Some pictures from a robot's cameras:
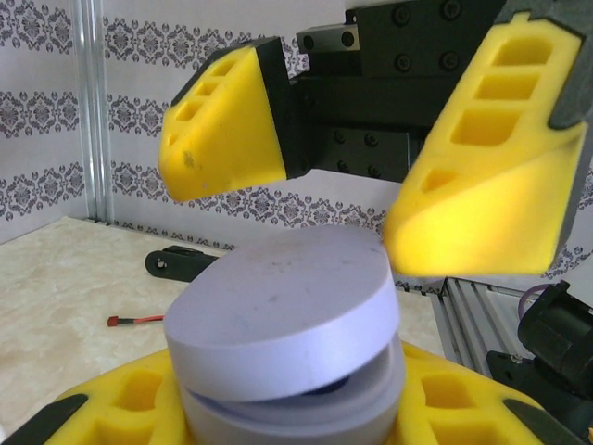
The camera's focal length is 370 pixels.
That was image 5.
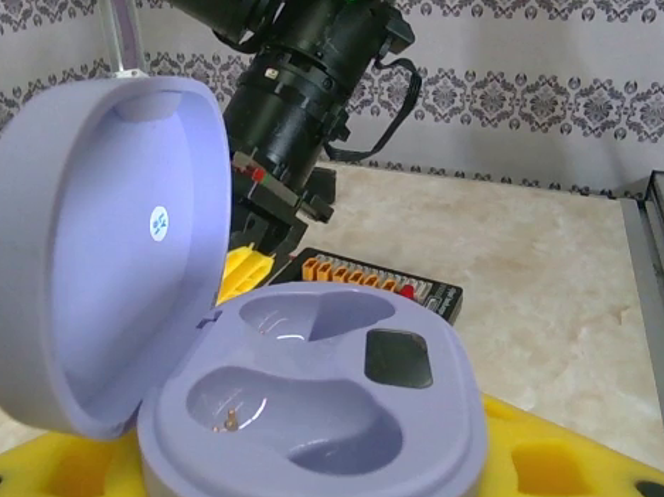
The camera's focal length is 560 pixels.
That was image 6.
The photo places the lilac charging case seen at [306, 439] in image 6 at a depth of 6.8 centimetres.
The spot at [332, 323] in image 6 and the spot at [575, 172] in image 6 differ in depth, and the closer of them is the spot at [332, 323] in image 6.
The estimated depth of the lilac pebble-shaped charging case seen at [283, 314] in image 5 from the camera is 5.0 centimetres.
